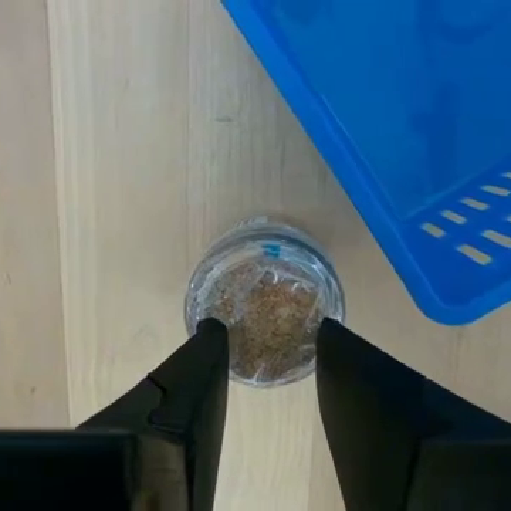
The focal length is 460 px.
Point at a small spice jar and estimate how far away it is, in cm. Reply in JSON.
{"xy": [266, 283], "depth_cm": 9.8}
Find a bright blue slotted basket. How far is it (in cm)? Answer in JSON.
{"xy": [486, 107], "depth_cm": 13.4}
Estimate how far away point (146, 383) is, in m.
0.07
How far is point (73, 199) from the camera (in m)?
0.15
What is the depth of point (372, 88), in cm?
13.5
